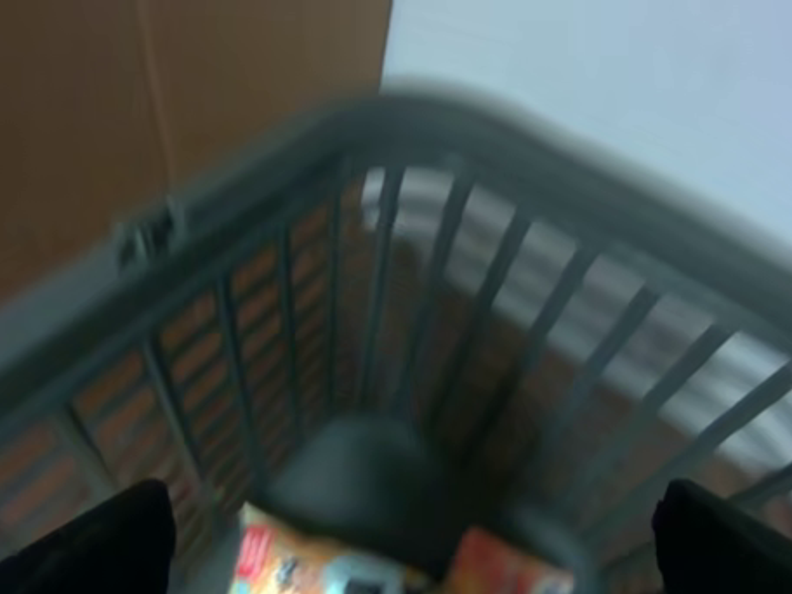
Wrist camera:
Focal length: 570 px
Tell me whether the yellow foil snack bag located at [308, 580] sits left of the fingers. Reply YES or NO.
YES
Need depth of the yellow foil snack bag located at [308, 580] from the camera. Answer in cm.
30.8
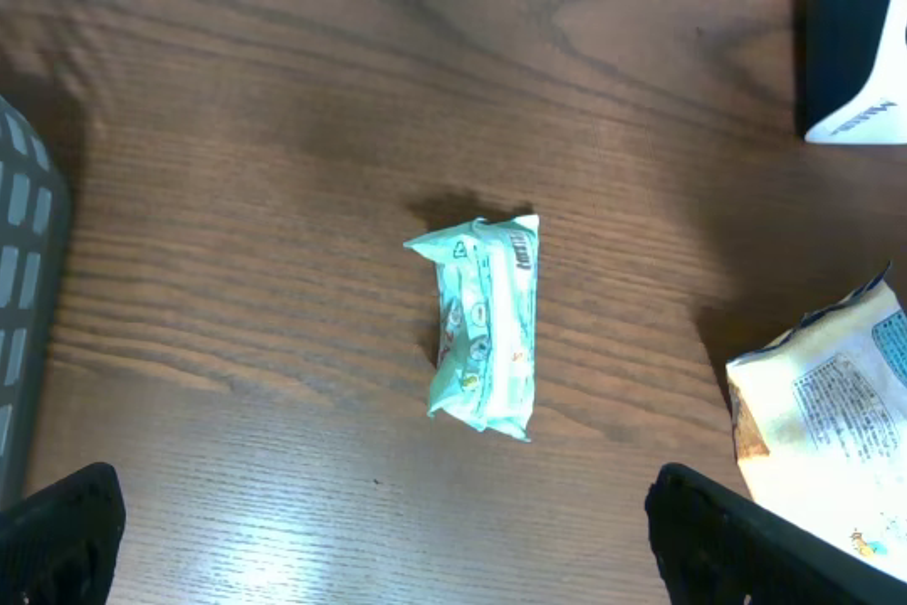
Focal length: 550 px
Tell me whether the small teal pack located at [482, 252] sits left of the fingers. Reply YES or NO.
NO
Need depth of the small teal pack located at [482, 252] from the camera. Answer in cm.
28.1
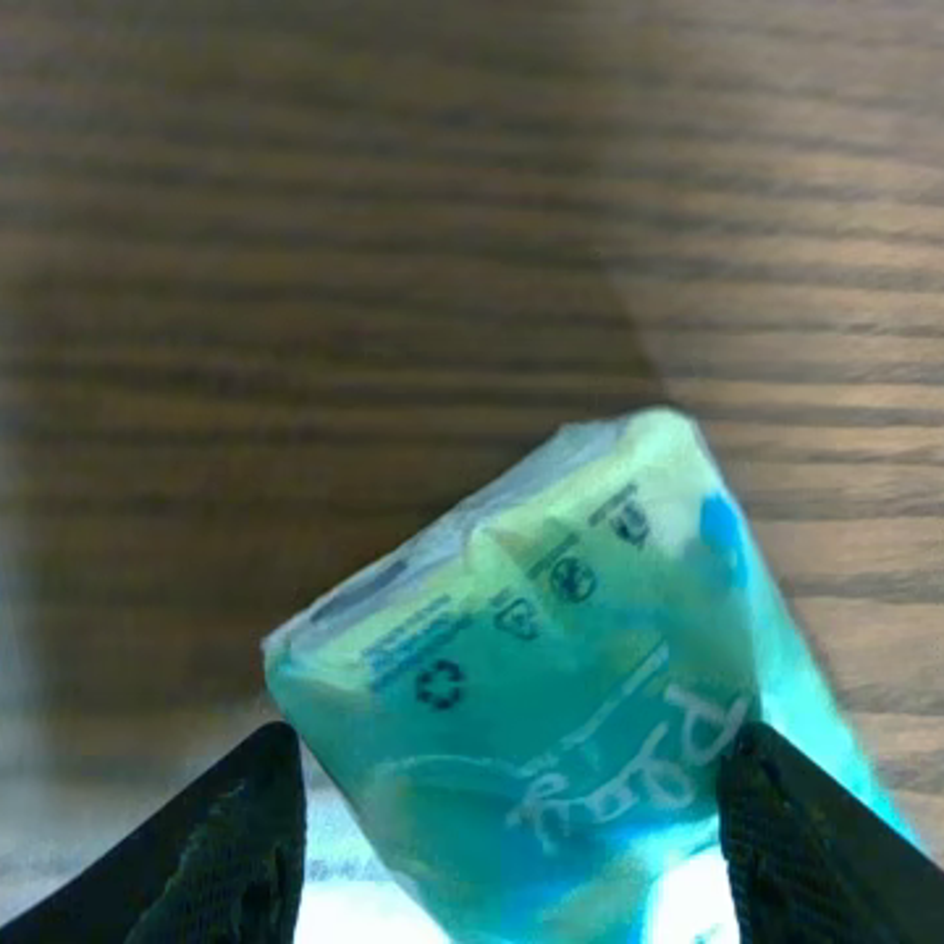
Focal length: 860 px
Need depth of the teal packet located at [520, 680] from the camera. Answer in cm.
8.5
